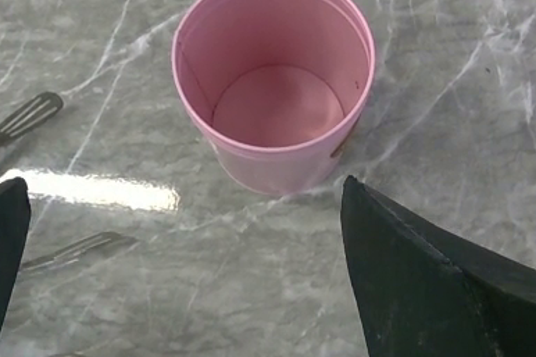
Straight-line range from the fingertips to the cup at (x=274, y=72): 30.3 centimeters.
